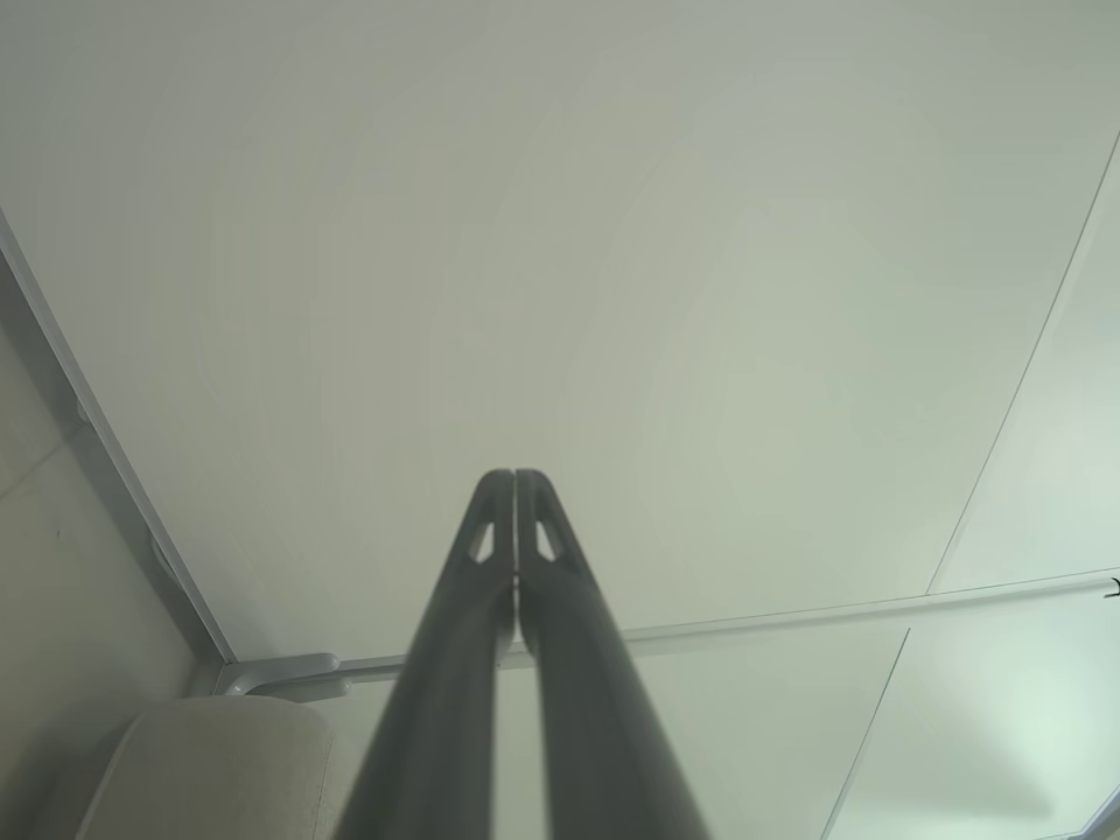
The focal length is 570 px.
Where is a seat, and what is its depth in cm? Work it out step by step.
Location: (219, 765)
Endpoints: (106, 767), (329, 767)
Apparent size = 329 - 106 = 223 px
True size ≈ 22.5 cm
Depth = focal length · true size / apparent size = 570 · 22.5 / 223 = 57.5 cm
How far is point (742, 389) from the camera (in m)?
0.715
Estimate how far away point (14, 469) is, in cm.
63.0
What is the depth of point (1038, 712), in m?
1.148
